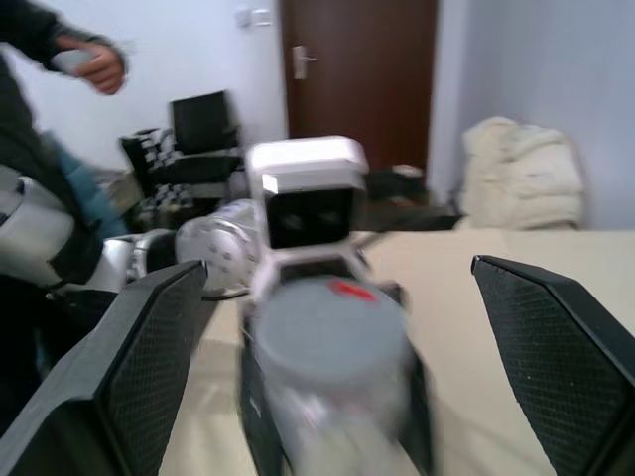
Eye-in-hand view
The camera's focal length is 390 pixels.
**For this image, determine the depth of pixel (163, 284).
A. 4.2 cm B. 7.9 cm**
B

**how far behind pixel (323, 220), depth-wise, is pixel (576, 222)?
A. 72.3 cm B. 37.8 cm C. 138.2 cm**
A

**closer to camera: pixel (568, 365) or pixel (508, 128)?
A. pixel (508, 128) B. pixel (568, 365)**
B

